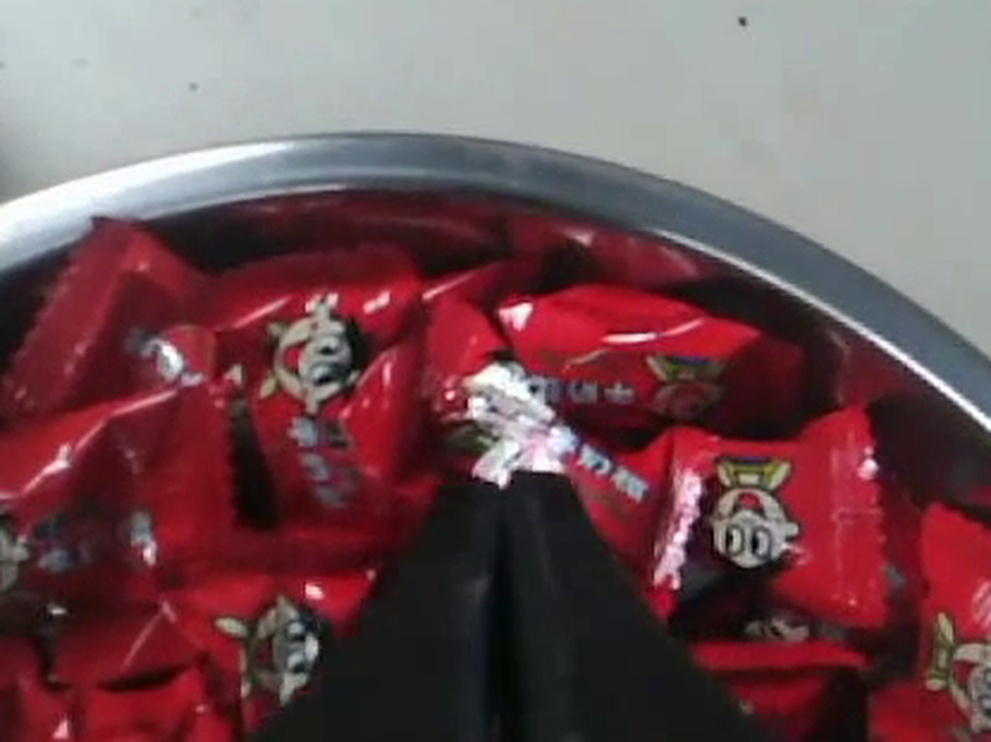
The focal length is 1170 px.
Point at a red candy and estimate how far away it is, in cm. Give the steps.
Pixel: (791, 506)
Edge pixels: (698, 537), (883, 516)
Apparent size = √((883 - 698)² + (537 - 516)²) = 186 px
True size ≈ 2.5 cm
Depth = focal length · true size / apparent size = 1170 · 2.5 / 186 = 15.7 cm
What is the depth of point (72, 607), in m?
0.149
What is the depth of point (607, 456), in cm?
15.2
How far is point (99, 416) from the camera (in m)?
0.144
